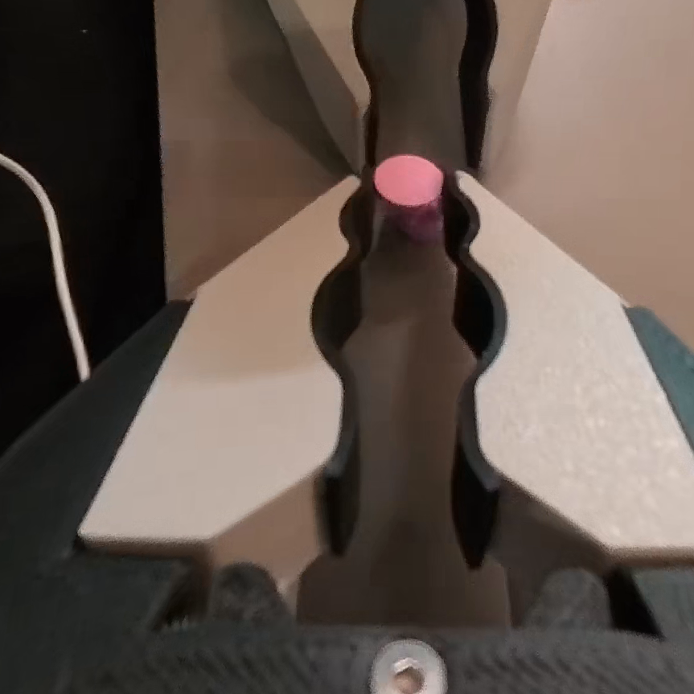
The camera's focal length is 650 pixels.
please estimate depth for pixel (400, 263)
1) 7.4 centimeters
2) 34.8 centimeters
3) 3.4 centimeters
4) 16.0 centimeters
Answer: 4
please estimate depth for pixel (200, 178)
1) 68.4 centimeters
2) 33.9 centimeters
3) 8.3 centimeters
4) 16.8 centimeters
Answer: 4
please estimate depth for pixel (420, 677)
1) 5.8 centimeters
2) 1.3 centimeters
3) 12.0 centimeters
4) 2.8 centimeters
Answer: 1
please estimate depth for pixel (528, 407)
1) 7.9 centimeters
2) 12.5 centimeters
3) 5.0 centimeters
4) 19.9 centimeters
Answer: 1
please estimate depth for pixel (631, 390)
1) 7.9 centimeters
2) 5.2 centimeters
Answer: 1
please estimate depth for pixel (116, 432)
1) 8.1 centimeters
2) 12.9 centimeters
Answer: 1
